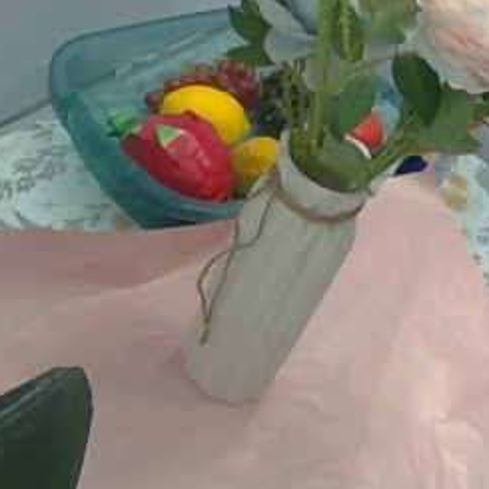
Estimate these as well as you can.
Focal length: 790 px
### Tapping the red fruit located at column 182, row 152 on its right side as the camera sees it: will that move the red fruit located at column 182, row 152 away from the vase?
yes

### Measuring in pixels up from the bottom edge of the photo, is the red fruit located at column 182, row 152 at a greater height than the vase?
yes

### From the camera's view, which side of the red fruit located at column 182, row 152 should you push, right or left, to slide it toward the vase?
left

